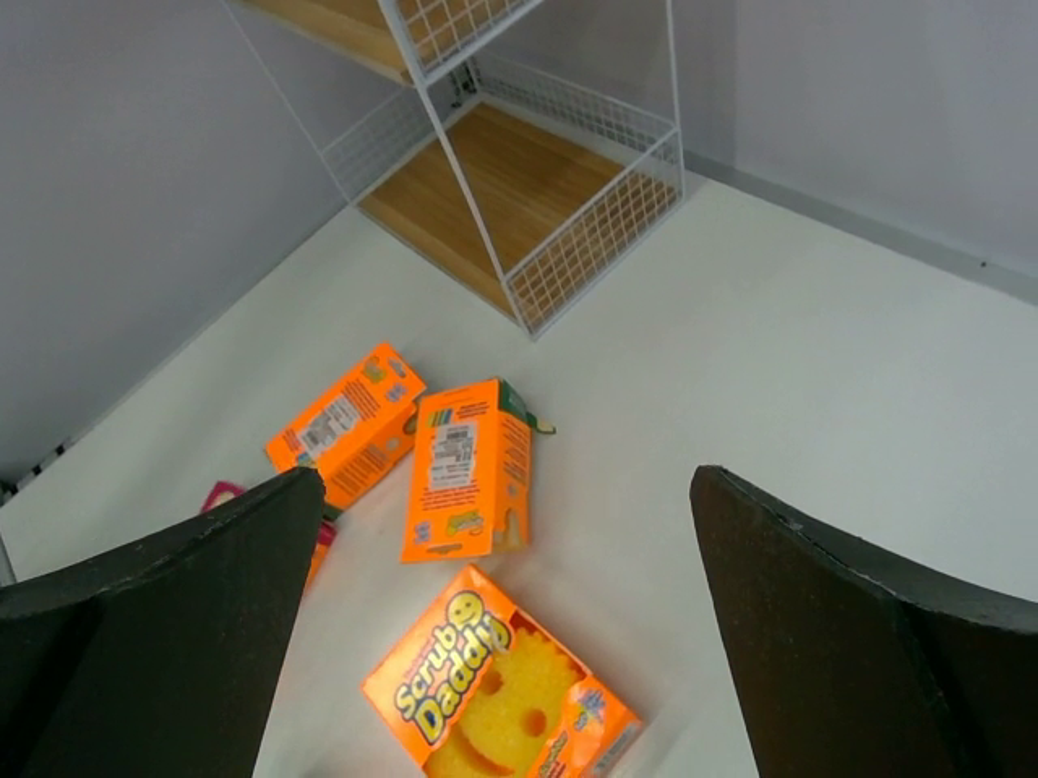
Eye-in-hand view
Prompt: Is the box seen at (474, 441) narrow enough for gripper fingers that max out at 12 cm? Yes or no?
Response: Yes.

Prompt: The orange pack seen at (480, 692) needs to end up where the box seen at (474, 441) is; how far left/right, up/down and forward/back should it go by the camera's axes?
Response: 0.9 cm left, then 14.2 cm up, then 7.2 cm forward.

